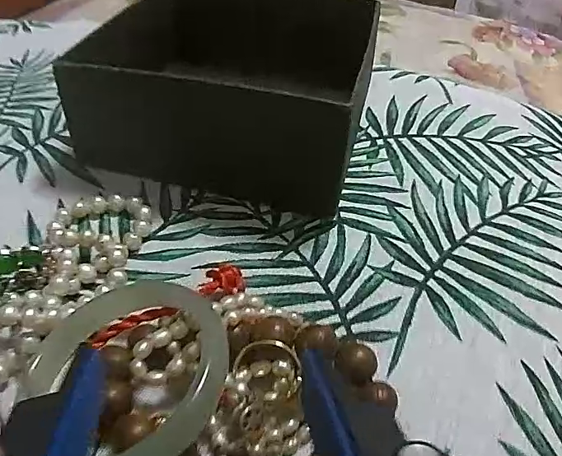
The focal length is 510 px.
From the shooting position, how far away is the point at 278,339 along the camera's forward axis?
0.507 feet

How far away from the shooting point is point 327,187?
20.2cm

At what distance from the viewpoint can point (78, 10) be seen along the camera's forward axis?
3.257 ft

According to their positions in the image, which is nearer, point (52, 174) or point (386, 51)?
point (52, 174)

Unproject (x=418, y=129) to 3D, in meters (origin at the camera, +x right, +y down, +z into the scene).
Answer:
(0.077, -0.054, 0.272)

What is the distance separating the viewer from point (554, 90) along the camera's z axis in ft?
3.249

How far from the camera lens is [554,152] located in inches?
10.50

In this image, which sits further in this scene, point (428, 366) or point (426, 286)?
point (426, 286)

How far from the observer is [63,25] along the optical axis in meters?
0.352

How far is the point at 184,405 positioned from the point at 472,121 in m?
0.238

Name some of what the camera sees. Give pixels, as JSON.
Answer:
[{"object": "pearl strands", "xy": [94, 246]}]

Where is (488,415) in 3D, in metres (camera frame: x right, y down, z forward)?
(0.072, 0.062, 0.154)

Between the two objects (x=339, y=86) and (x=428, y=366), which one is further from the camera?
(x=339, y=86)

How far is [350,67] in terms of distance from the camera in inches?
11.19

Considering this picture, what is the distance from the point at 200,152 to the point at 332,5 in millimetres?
129

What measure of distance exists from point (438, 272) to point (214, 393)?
0.113m

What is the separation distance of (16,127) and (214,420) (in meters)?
0.210

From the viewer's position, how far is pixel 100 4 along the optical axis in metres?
1.041
